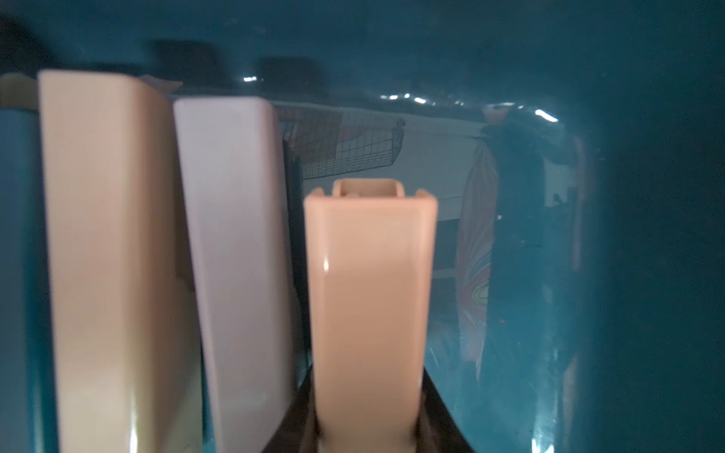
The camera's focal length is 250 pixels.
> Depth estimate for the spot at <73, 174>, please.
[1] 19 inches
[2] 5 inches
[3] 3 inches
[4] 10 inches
3
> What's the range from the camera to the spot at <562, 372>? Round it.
5 inches
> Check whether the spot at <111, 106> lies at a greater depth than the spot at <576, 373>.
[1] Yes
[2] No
2
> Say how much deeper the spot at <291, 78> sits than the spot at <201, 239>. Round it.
1 inch
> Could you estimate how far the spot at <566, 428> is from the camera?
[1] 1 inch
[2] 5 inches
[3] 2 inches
2
